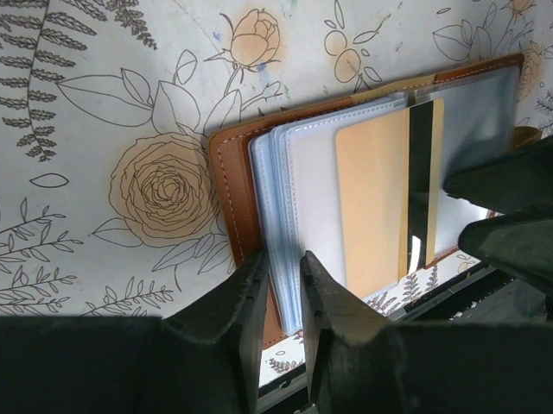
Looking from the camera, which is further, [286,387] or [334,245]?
[286,387]

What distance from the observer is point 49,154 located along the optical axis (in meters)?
0.108

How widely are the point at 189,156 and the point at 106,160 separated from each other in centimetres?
2.6

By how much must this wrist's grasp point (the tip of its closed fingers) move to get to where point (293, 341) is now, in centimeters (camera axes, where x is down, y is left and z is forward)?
(4.5, -0.6, 3.2)

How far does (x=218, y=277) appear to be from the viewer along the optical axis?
0.149 metres

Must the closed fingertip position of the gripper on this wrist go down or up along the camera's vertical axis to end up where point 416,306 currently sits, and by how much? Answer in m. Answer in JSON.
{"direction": "down", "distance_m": 0.043}

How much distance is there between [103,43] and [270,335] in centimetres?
13.0

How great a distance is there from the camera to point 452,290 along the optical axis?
24.3cm

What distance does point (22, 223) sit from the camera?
111 millimetres

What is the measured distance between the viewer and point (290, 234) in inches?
5.63

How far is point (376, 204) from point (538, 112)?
0.132 m

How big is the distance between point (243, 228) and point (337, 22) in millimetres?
82

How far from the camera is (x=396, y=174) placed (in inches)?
6.11

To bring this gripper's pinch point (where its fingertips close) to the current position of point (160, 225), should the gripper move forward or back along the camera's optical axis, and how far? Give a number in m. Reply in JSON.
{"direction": "back", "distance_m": 0.019}

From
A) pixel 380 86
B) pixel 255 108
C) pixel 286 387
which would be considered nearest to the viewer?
pixel 255 108

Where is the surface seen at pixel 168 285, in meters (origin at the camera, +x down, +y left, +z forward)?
(0.030, 0.040, 0.140)

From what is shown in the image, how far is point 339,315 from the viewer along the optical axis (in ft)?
0.267

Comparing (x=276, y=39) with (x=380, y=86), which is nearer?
(x=276, y=39)

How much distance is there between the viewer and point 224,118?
0.417ft

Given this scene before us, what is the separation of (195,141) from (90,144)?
3.2cm

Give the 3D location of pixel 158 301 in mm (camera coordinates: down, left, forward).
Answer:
(36, 44, 140)

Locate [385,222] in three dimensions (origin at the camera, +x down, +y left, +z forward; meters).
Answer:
(0.007, -0.048, 0.163)

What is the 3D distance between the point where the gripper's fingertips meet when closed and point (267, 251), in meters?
0.009

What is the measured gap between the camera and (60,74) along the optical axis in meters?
0.102

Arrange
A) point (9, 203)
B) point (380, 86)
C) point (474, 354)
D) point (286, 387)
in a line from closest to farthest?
1. point (474, 354)
2. point (9, 203)
3. point (380, 86)
4. point (286, 387)

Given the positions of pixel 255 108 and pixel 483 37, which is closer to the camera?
pixel 255 108

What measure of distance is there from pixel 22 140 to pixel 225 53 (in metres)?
0.064
